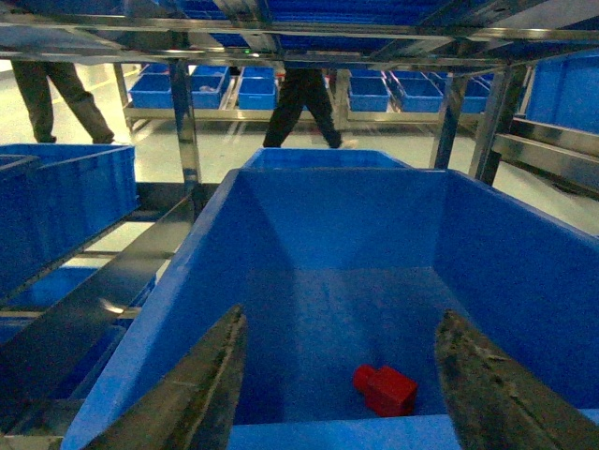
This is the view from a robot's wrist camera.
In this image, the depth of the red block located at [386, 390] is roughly 34 cm.
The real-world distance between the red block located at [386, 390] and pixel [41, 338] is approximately 35 cm.
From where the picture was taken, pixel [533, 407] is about 7 cm away.
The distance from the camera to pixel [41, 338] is 39 cm.
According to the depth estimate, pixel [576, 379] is 33 cm from the camera.
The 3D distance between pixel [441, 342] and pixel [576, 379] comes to 33 cm.
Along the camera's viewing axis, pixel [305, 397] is 38 cm out.
